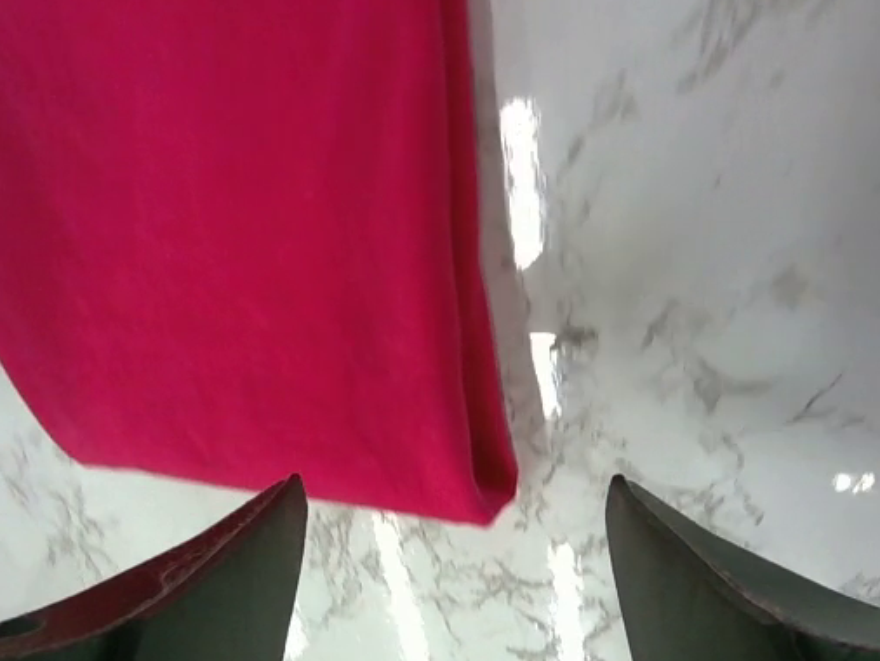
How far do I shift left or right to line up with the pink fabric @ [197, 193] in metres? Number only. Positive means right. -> -0.066
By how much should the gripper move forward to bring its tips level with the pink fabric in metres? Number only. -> 0.074
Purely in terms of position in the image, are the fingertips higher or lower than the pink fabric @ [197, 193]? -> lower
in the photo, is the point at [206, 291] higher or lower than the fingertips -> higher
